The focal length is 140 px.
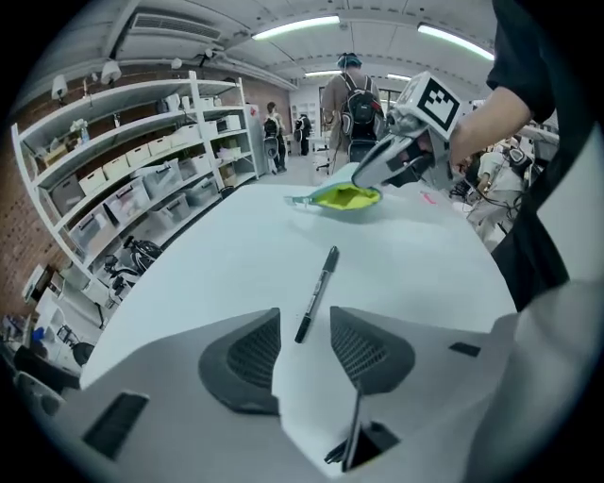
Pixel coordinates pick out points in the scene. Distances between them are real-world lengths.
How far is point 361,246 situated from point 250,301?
189 millimetres

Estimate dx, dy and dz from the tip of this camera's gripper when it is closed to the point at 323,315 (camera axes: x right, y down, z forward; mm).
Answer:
(15, 33, 40)

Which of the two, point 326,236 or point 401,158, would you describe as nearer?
point 401,158

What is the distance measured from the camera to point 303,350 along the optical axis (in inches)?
4.85

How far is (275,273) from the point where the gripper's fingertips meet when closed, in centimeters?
10.2

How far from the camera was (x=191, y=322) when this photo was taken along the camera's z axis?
0.466 feet

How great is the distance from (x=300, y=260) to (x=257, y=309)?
0.093 metres

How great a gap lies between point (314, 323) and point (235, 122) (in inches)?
112.69

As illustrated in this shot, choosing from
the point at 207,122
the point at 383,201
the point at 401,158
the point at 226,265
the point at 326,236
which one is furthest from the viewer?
the point at 207,122

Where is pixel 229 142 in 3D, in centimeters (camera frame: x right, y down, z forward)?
(-129.9, -173.4, 208.7)

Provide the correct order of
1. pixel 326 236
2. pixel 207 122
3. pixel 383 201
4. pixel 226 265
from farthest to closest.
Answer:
pixel 207 122, pixel 383 201, pixel 326 236, pixel 226 265

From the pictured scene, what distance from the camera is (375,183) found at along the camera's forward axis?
0.199m

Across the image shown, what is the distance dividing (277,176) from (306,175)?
1.969ft

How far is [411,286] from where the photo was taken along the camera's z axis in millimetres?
164

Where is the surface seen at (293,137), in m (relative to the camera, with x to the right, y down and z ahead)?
(-0.328, -3.493, 4.218)

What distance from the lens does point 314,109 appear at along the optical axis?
3.913 meters

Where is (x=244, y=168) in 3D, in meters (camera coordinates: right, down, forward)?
(-1.197, -1.485, 2.654)

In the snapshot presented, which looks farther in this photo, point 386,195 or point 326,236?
point 386,195

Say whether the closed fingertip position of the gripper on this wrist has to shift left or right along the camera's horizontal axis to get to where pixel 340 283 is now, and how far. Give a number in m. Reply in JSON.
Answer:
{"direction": "right", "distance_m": 0.042}

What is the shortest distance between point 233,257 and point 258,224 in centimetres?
9.2

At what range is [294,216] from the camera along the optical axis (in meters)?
0.306

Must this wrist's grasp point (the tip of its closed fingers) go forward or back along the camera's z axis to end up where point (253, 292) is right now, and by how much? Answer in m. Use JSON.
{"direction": "forward", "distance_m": 0.067}

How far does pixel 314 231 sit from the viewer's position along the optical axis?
0.865 ft

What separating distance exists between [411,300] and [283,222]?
25.8cm

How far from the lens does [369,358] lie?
7.0 cm

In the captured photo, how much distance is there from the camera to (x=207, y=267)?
212mm
